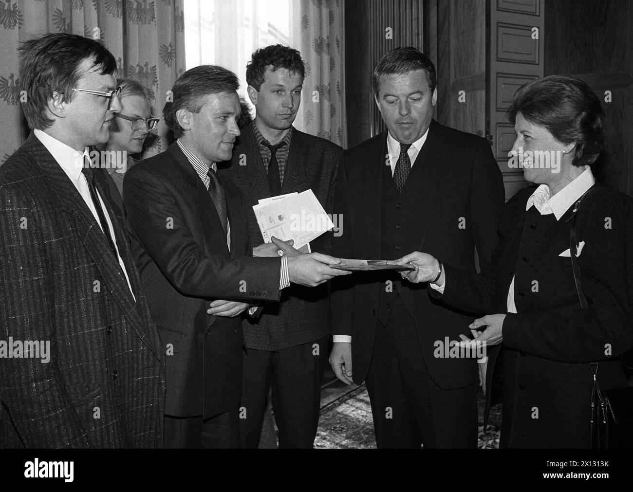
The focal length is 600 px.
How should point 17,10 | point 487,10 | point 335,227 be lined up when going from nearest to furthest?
point 335,227, point 17,10, point 487,10

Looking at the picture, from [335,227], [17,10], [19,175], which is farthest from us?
[17,10]

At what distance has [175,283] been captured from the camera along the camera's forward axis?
216cm

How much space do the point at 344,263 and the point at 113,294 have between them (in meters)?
0.76

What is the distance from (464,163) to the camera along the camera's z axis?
2.37 meters

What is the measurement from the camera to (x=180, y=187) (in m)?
2.24

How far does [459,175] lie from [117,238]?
51.8 inches

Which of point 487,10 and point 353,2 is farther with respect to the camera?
point 353,2

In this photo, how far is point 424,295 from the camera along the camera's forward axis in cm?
236

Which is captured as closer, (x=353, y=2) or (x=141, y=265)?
(x=141, y=265)

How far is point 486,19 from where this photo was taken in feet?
16.3

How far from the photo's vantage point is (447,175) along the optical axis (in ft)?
7.79

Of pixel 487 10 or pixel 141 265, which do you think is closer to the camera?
pixel 141 265

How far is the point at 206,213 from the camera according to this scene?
2.31m

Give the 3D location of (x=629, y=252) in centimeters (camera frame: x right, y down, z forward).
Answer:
(92, 2, 174)

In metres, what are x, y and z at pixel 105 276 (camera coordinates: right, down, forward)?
(-0.61, 0.09, 1.73)

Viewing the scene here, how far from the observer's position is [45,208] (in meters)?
1.61

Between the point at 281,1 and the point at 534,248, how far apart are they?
4537mm

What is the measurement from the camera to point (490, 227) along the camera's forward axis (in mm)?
2332

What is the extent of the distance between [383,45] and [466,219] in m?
4.42

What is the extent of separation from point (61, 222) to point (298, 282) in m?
0.93

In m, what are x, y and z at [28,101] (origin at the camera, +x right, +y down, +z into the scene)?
(-0.84, -0.42, 1.75)

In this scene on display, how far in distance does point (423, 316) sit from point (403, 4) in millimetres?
5054
